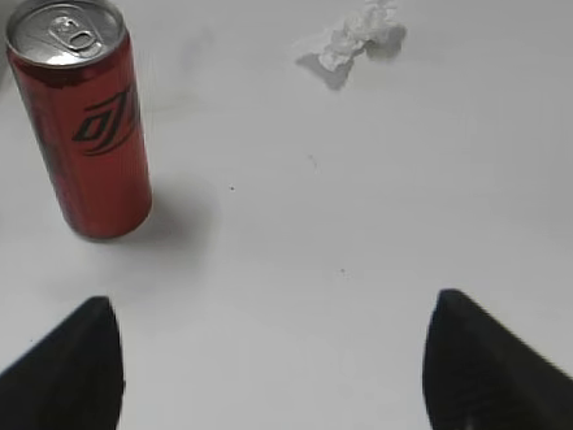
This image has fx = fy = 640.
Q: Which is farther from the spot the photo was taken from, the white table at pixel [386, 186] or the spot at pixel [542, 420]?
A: white table at pixel [386, 186]
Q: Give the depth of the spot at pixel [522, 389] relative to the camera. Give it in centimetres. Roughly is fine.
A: 9
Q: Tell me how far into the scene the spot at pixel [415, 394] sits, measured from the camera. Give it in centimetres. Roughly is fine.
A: 34
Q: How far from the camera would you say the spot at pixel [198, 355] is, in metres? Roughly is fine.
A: 0.35
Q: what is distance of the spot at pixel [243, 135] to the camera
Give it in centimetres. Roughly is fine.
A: 45
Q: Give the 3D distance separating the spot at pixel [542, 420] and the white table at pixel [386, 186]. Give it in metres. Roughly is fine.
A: 0.36
